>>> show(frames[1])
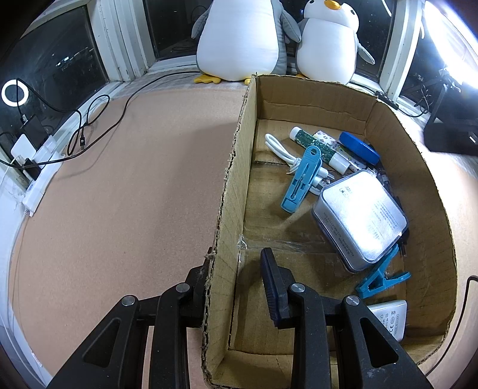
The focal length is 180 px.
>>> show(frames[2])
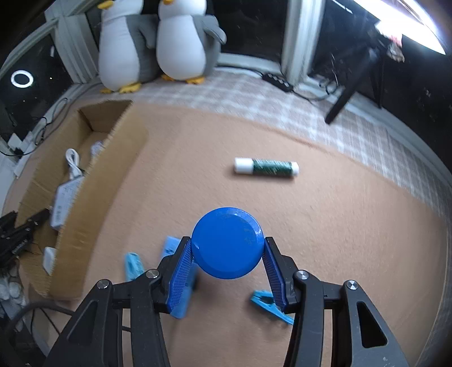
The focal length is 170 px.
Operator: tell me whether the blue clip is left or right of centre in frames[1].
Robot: right
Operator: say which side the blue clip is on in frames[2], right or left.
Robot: left
